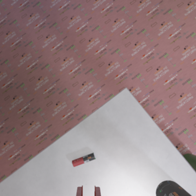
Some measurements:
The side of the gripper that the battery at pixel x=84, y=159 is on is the left.
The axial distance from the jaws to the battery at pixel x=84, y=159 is 25 centimetres.
